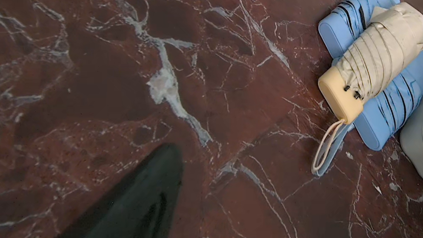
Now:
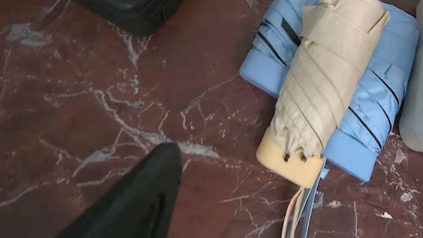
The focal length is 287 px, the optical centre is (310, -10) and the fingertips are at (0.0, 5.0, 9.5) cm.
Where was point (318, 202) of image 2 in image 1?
[339, 146]
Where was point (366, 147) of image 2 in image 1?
[386, 123]
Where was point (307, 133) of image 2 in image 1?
[365, 79]
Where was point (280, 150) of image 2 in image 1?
[342, 81]
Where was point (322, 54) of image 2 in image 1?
[389, 37]
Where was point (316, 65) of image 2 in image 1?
[383, 41]
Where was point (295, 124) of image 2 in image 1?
[359, 69]
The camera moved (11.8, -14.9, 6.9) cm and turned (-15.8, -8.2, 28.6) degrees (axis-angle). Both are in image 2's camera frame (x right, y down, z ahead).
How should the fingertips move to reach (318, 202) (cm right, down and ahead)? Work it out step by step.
In image 1: (339, 146)
Lens distortion: small
With the camera's turn undone = (339, 146) rotated by (15.8, 8.2, -28.6) degrees = (425, 22)
Disparity in y = 22 - 202 = -180 px
Pixels from centre = 22 - (-10) = 32 px
Depth = (focal length * move down - pixels from centre * move ahead) / disparity = (287 * (-14.9) - 32 * 6.9) / (-180) = (-4276.3 - 220.8) / (-180) = -4497.1 / (-180) = 25.0 cm
Right of the camera ~ 0.7 cm
Down from the camera ~ 17.3 cm
From the fingertips = (right, down, depth) - fingertips = (0.7, 17.3, 25.0) - (0.0, 5.0, 9.5) = (0.7, 12.3, 15.5) cm
Would the fingertips close on that exact spot? no
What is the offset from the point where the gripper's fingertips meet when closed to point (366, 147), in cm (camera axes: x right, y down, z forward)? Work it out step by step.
In image 1: (386, 123)
Lens distortion: small
With the camera's turn undone = (386, 123) rotated by (15.8, 8.2, -28.6) degrees = (460, -17)
Disparity in y = -17 - 147 = -164 px
Pixels from centre = -17 - (-10) = -7 px
Depth = (focal length * move down - pixels from centre * move ahead) / disparity = (287 * (-14.9) - (-7) * 6.9) / (-164) = (-4276.3 - (-48.3)) / (-164) = -4228 / (-164) = 25.8 cm
Right of the camera ~ 5.0 cm
Down from the camera ~ 13.2 cm
From the fingertips = (right, down, depth) - fingertips = (5.0, 13.2, 25.8) - (0.0, 5.0, 9.5) = (5.0, 8.2, 16.3) cm
Would the fingertips close on that exact spot? no
